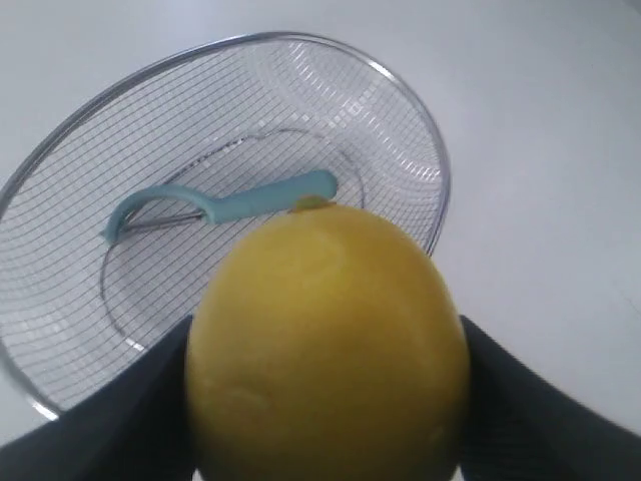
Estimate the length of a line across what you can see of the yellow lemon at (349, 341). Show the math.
True size ≈ 5.3 cm
Edge pixels: (189, 341), (465, 341)
Apparent size = 465 − 189 = 276 px
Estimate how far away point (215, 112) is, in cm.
36.2
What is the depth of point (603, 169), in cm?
47.1
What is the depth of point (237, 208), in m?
0.33
